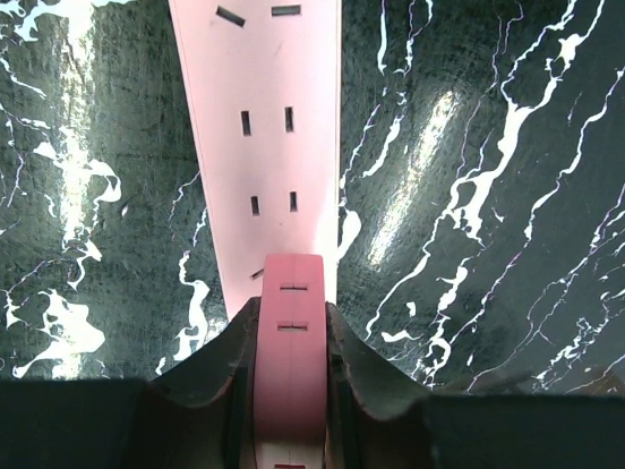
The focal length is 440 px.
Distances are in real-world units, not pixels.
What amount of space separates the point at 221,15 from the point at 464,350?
22.5 centimetres

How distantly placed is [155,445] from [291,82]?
0.343 ft

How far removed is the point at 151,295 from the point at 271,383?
0.109 m

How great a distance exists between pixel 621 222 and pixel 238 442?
0.770ft

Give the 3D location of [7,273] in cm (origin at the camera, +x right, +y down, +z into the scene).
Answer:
(-12.1, 1.5, 17.0)

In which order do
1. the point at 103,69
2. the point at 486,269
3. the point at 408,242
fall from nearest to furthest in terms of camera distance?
the point at 103,69 → the point at 408,242 → the point at 486,269

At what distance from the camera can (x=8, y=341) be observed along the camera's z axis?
0.616ft

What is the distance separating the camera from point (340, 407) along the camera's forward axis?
73 millimetres

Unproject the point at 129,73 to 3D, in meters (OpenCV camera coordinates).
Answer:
(-0.058, -0.051, 0.140)

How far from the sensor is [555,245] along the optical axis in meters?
0.227

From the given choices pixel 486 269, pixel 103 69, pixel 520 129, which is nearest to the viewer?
pixel 103 69

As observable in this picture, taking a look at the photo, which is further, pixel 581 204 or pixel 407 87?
pixel 581 204

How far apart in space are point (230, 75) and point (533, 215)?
16.1 centimetres

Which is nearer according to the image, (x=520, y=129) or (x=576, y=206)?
(x=520, y=129)

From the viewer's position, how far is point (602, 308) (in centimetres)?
26.7

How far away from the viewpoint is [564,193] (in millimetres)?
208

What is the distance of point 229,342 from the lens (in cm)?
10.1

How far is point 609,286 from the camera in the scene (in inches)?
10.08

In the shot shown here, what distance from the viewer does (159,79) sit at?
144mm

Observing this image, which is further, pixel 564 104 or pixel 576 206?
pixel 576 206

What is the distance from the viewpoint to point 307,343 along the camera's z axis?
4.28 inches

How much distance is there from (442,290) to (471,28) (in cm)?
12.4

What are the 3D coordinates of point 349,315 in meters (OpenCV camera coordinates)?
(0.019, 0.041, 0.224)
